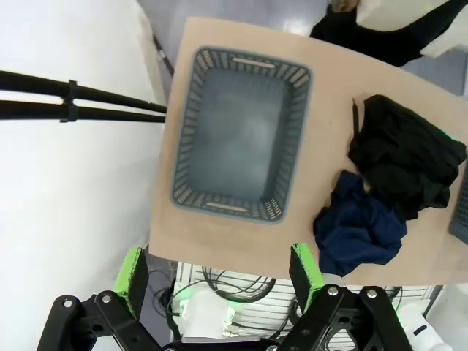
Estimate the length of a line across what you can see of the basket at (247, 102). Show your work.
True span ≈ 30.7 cm
Edge pixels: (225, 214), (256, 55)
Apparent span = √((256 - 225)² + (214 - 55)²) = 162 px
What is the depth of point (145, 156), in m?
1.229
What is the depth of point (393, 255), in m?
0.552
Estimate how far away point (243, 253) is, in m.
0.642
